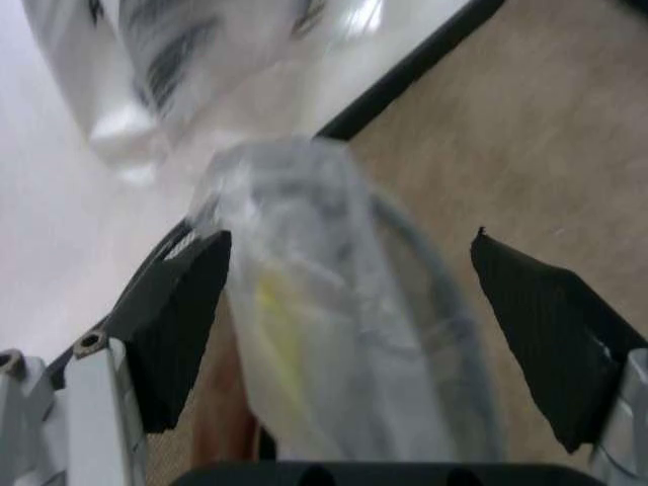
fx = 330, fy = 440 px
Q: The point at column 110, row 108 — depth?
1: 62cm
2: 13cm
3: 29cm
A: 3
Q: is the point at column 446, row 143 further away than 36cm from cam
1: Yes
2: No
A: 1
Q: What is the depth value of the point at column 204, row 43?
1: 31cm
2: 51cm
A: 1
